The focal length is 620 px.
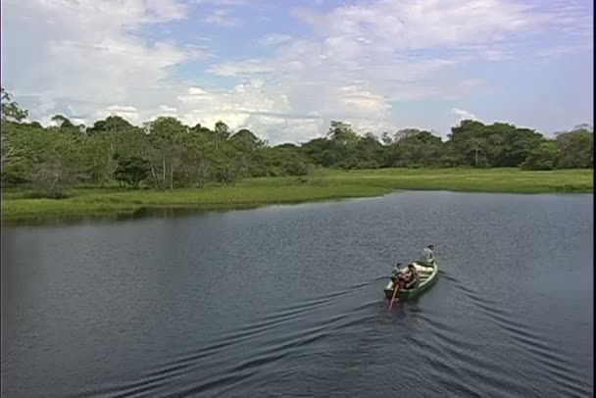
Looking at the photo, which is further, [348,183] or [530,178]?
[348,183]

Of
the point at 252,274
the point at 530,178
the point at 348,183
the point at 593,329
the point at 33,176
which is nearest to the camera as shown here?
the point at 593,329

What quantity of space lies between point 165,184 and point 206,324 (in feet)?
145

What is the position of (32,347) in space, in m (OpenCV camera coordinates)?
(-6.03, 3.38, 14.12)

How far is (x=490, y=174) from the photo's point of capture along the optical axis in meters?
72.6

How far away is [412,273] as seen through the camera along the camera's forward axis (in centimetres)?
1852

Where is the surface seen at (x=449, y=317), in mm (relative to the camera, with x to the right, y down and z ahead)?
(4035, 3147, 16531)

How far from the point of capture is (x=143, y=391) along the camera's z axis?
38.2ft

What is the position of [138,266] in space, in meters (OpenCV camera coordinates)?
(-6.17, 2.60, 24.02)

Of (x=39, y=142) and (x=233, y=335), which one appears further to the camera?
(x=39, y=142)

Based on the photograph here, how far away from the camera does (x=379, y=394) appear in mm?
11305

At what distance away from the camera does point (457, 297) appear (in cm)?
1866

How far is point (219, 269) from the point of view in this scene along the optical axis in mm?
23094

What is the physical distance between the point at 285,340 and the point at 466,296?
6828mm

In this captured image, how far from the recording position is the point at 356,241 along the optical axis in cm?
2912

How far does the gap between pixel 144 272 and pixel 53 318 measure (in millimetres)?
6261

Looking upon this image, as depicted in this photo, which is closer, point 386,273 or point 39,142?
point 386,273

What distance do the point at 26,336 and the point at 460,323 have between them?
35.1 feet

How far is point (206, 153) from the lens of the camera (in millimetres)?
62438

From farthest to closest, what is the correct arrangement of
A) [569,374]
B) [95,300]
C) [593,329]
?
[95,300], [569,374], [593,329]

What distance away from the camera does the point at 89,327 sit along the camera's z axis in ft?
52.0

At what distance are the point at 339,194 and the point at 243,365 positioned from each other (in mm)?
46149

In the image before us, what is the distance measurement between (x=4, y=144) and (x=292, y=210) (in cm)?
3779
